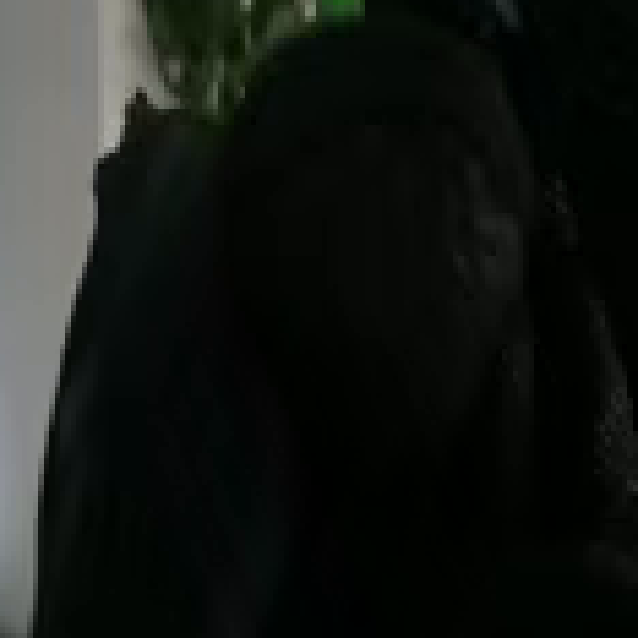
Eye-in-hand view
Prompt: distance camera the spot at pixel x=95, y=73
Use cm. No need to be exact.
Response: About 268 cm.

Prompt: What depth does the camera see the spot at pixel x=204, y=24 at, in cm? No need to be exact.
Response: About 290 cm.

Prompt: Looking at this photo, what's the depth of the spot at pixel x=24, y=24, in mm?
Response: About 2770 mm.

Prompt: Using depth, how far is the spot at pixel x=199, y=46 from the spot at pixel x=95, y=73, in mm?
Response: About 458 mm.

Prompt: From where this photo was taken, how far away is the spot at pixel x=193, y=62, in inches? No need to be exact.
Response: About 115 in.

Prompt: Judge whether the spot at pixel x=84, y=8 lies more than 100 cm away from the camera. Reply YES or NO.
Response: YES.

